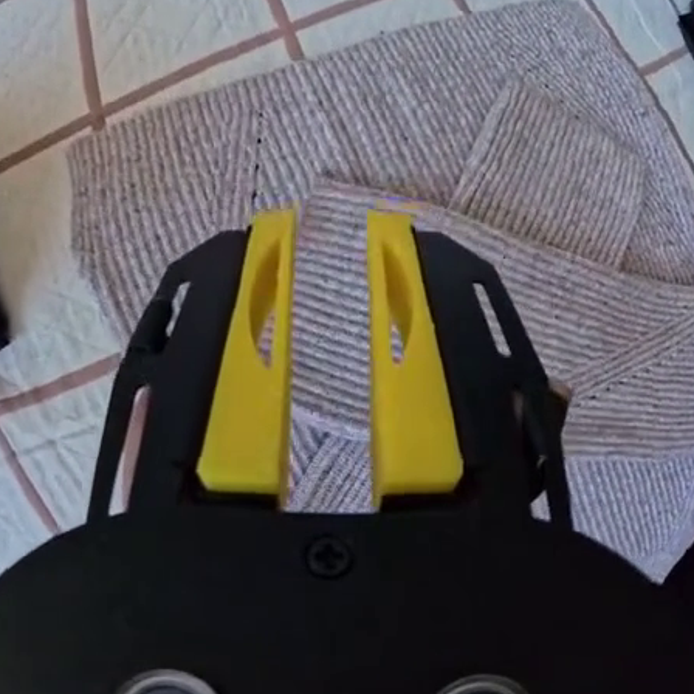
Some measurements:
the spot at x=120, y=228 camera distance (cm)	31.6
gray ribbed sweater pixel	x=507, y=163
